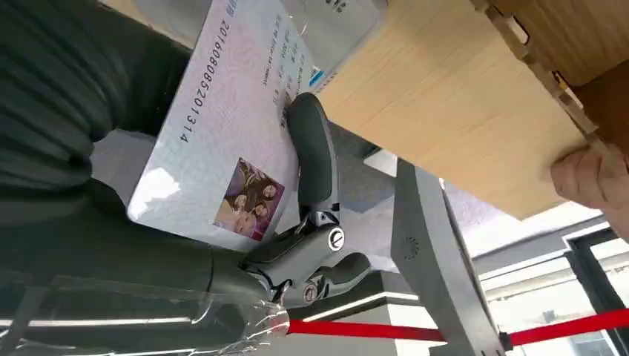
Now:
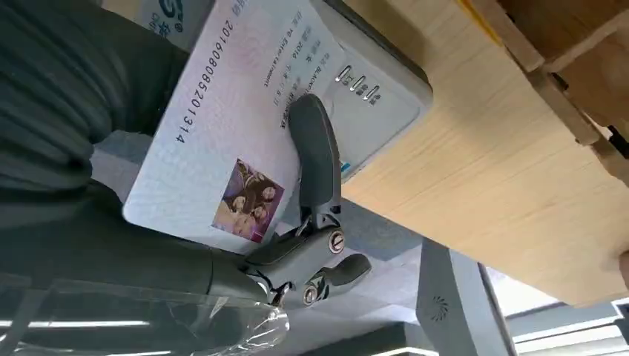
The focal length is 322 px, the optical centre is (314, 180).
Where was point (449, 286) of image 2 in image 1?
[420, 228]
